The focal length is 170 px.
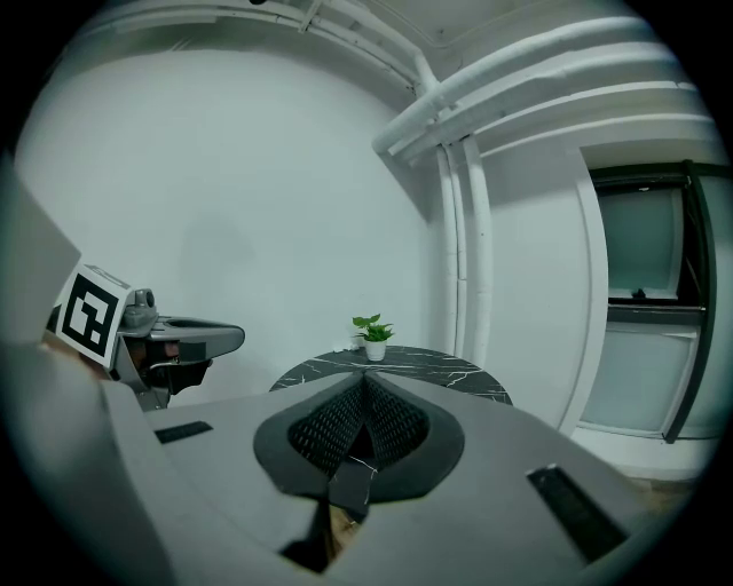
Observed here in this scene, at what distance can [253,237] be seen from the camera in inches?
25.02

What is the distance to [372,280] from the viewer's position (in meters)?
0.992

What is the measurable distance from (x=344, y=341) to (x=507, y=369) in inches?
37.89

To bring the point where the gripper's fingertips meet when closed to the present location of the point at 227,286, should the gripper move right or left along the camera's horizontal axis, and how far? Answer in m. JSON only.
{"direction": "left", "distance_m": 0.549}

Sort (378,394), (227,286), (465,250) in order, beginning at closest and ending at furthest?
(378,394) → (227,286) → (465,250)

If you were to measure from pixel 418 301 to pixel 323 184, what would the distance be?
0.965 meters

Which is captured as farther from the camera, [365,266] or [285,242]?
[365,266]

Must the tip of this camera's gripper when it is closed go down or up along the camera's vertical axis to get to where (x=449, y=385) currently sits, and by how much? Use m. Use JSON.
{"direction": "down", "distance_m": 0.276}

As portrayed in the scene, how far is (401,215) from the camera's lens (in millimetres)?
1114

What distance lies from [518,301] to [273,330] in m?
1.238

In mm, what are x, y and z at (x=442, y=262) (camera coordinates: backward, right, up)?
(-1167, 539, 195)

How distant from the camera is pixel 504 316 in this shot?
820 millimetres

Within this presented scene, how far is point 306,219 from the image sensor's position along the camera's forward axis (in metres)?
0.766

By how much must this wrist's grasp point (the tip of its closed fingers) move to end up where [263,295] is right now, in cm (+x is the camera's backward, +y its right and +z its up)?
(-56.5, -43.0, 2.8)

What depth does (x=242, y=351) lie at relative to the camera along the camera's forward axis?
611 mm

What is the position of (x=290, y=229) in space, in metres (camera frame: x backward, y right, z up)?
(-0.726, -0.348, 0.275)

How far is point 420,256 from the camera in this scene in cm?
122.8

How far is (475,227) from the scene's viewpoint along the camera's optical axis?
2.604ft

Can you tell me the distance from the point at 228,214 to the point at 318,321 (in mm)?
623

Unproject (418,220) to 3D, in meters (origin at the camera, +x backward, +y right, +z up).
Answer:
(-1.214, 0.386, 0.521)

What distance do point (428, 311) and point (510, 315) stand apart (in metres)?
0.568

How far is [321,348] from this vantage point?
0.825 meters

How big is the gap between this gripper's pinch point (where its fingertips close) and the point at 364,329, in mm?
875

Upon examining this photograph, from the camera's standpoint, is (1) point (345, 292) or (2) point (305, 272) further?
(1) point (345, 292)

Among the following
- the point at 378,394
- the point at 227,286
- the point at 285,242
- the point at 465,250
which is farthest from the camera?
the point at 465,250

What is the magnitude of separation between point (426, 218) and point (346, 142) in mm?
789
